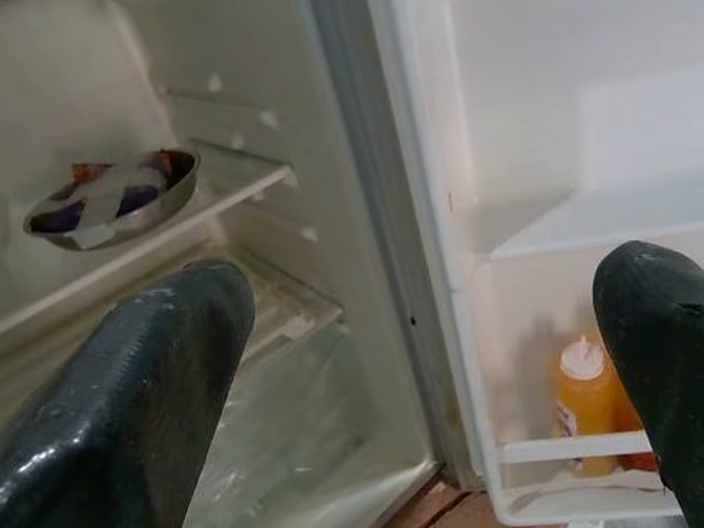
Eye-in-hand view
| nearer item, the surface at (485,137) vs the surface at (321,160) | The surface at (485,137) |
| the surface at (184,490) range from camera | 8 centimetres |
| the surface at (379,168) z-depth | 48 centimetres |
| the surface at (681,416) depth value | 7 centimetres |
